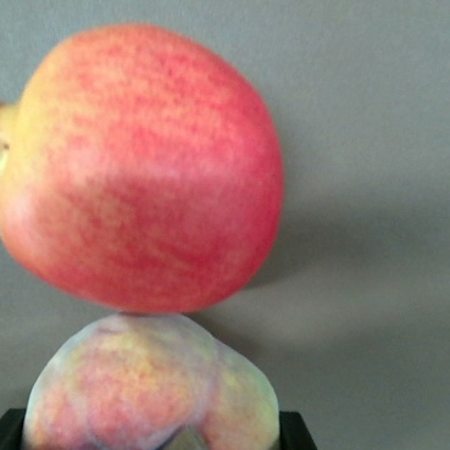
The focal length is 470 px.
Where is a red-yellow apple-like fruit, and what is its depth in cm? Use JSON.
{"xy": [134, 159], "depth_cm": 9.9}
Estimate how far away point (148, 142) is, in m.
0.10
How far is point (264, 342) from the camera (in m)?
0.18
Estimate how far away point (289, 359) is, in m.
0.18
